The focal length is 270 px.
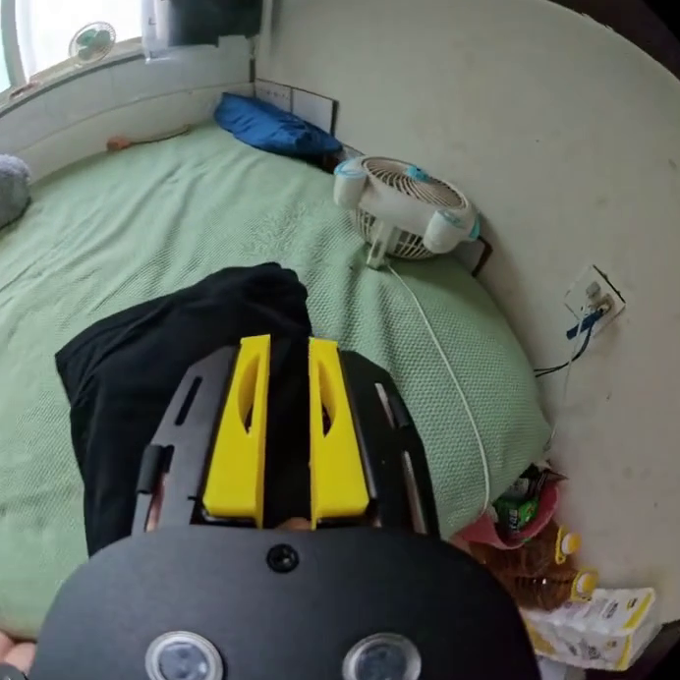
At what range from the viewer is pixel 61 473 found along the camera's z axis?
8.54 inches

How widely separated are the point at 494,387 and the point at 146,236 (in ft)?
2.495

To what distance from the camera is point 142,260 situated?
0.442m

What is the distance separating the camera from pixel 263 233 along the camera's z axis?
538 millimetres

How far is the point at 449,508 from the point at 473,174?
669 mm

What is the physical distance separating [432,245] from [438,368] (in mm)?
200

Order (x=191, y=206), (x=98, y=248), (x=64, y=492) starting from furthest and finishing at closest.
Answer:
1. (x=191, y=206)
2. (x=98, y=248)
3. (x=64, y=492)

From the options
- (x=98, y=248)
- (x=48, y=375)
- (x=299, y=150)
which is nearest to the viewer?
(x=48, y=375)

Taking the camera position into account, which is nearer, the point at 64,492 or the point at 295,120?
the point at 64,492

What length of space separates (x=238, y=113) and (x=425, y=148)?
0.836 meters

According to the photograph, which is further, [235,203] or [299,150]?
[299,150]

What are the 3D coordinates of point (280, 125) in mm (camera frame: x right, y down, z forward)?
(-169, -735, 759)

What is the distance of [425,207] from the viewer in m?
0.425

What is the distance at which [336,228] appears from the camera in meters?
0.575

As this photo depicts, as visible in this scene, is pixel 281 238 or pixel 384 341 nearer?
pixel 384 341

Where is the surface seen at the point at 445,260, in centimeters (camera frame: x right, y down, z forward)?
(24.3, -17.6, 59.5)

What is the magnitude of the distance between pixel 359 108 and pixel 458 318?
73.0 cm

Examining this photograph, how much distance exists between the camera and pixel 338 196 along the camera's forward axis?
0.443 meters

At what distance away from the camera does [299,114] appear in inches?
35.74

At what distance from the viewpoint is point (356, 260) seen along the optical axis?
20.71 inches

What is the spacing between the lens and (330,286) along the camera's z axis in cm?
47.1

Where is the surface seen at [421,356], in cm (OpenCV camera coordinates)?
(12.9, 2.5, 43.0)

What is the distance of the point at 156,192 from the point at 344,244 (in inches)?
22.63
